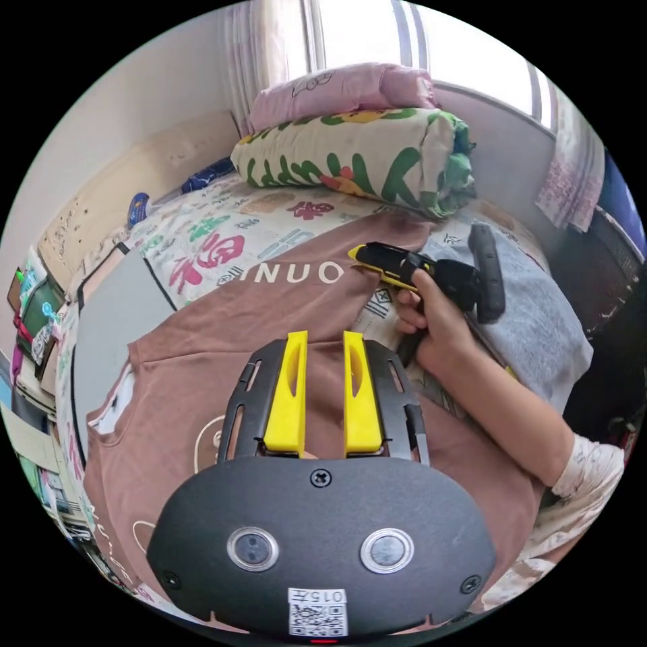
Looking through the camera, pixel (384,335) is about 0.334 meters away.
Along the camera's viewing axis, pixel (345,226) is 0.545 meters out.
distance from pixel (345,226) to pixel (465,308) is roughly 0.450 meters
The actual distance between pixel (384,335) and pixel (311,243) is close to 0.340 meters.
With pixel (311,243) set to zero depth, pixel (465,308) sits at -0.258 meters.
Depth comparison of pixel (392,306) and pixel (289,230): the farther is pixel (289,230).
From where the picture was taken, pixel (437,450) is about 0.205 meters away.
